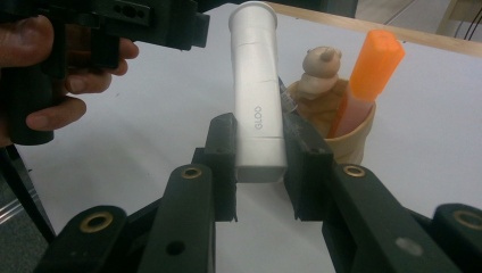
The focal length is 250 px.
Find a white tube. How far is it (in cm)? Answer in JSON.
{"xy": [254, 21], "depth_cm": 11.0}
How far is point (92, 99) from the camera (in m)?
0.345
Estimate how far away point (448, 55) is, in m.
0.345
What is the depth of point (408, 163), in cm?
22.4
